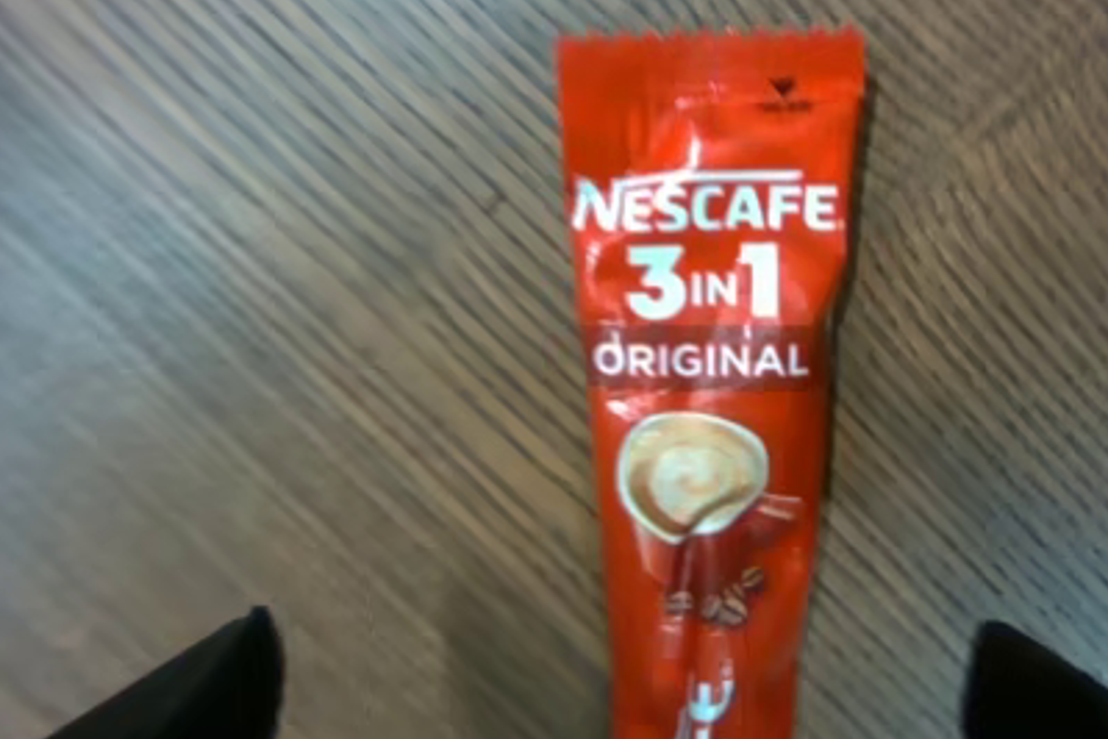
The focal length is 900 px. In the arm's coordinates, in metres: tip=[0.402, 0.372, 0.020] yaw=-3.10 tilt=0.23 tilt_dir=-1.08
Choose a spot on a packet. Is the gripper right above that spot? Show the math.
Packet: at (706, 115)
Where the gripper would land: (636, 580)
Offset right in the image ~ 0.007 m
Offset up in the image ~ 0.056 m
Image right, in the arm's axes = (cos(yaw), sin(yaw)) = (cos(-3.10), sin(-3.10)) = (-0.999, -0.042)
Image up, in the arm's axes = (-sin(yaw), cos(yaw)) = (0.042, -0.999)
Move = offset right * image right + offset up * image up = 0.007 * (-0.999, -0.042) + 0.056 * (0.042, -0.999) = (-0.005, -0.056) m
New position = tip + move = (0.402, 0.372) + (-0.005, -0.056) = (0.397, 0.316) m
Length of the move = sqrt((-0.005)**2 + (-0.056)**2) = 0.056 m
Lined up (within 0.02 m)? 0.056 >= 0.02, so no
